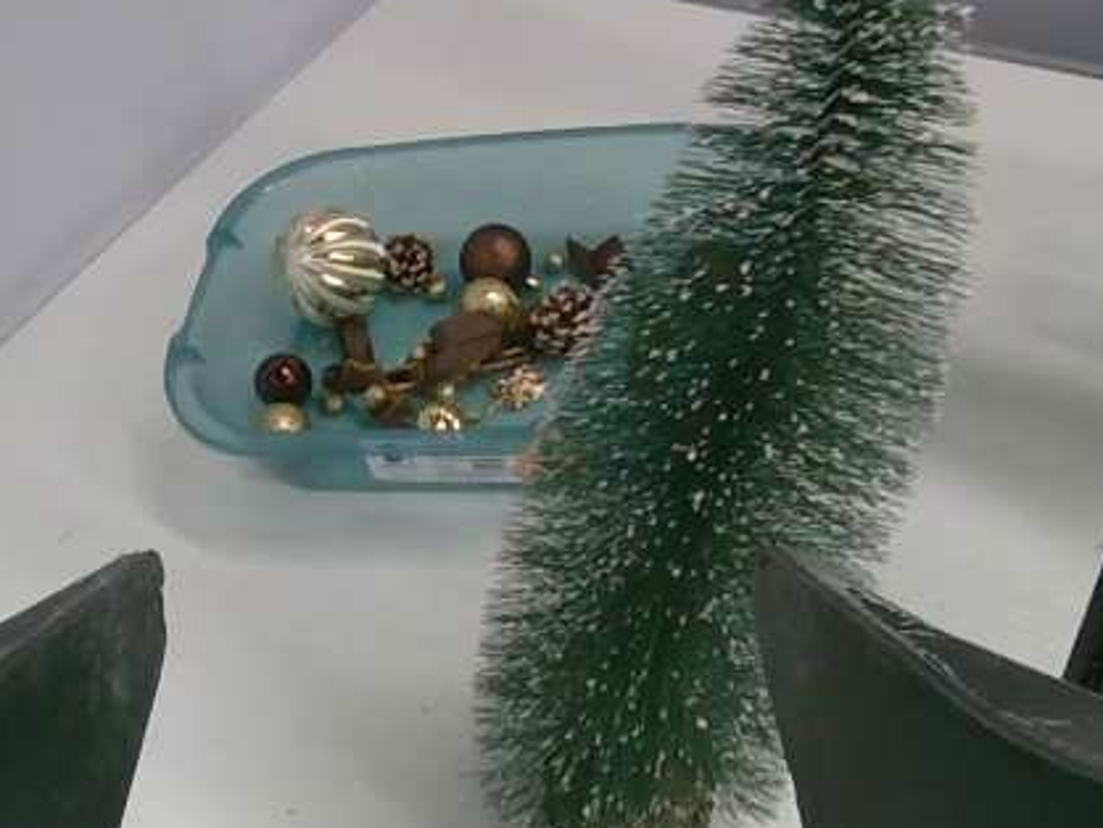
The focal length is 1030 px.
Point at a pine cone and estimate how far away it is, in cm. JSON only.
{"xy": [555, 312], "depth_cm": 63.3}
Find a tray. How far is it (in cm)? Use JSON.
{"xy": [584, 185], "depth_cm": 67.9}
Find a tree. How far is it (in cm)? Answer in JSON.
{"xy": [750, 404], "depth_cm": 27.5}
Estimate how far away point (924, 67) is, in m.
0.232
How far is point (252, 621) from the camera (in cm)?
58.0
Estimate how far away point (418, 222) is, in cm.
70.8
